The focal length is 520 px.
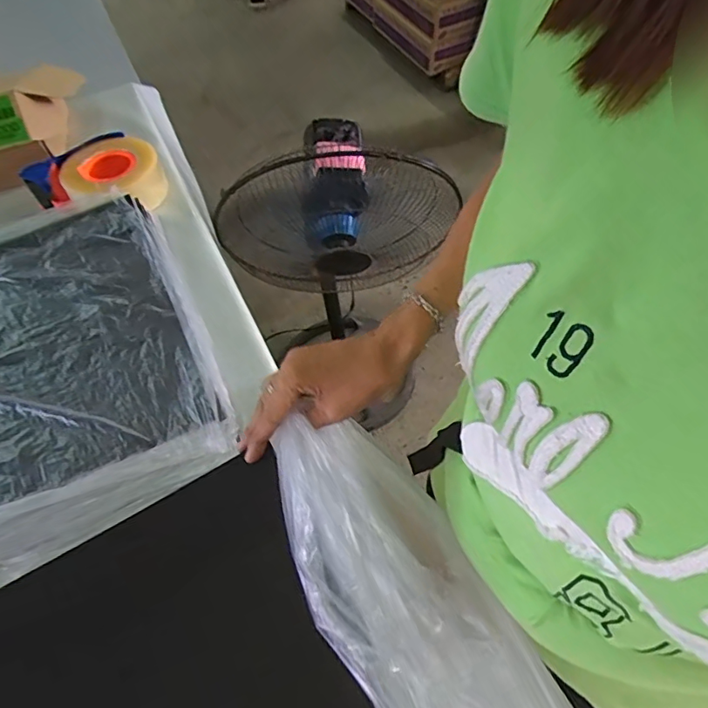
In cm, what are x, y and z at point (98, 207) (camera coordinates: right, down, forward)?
(-33.6, -19.4, 69.0)

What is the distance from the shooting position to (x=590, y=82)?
16.7cm

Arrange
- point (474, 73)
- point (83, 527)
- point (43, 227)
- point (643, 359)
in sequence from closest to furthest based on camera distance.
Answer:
point (643, 359)
point (474, 73)
point (83, 527)
point (43, 227)

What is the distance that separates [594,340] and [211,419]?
37.1 cm

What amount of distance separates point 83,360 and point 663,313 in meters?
0.544

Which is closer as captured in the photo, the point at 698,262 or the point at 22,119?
the point at 698,262

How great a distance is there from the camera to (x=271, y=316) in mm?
1828

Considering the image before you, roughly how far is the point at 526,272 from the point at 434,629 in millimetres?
287

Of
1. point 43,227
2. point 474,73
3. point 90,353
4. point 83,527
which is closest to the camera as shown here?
point 474,73

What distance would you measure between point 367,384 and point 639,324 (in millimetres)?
229

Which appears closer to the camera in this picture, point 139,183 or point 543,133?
point 543,133

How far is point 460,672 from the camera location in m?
0.367

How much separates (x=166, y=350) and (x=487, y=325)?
407 mm

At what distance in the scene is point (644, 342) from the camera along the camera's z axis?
7.35 inches

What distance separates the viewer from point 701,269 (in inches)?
6.38

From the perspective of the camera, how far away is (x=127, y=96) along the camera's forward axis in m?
0.981

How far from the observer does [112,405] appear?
0.517m

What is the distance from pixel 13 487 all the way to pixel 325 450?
0.958ft

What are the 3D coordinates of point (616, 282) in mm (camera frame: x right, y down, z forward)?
(94, -25, 187)

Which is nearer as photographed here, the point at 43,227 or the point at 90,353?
the point at 90,353

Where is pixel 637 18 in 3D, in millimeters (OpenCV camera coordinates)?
(78, -93, 145)

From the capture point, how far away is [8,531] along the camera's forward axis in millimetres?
444

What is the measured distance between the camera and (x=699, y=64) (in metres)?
0.139
